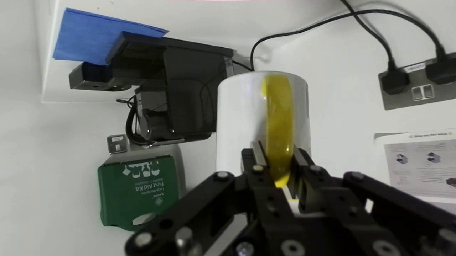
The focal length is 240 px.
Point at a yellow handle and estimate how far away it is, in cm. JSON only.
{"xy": [276, 86], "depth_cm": 15.6}
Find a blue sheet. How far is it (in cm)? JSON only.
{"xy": [91, 30], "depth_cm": 52.0}
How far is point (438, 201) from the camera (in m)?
0.497
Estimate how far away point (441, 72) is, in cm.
43.0
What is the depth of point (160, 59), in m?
0.674
